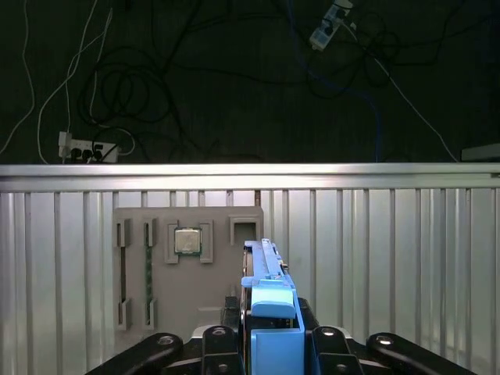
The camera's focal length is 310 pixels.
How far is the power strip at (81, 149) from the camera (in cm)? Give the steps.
True size ~ 23.7 cm
Opposite edges: (58, 144), (117, 158)
Apparent size = sqrt((117 - 58)**2 + (158 - 144)**2) = 61 px
Depth = focal length * true size / apparent size = 310 * 23.7 / 61 = 120.4 cm
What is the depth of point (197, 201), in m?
0.437
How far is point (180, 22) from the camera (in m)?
1.239
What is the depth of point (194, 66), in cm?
124.8
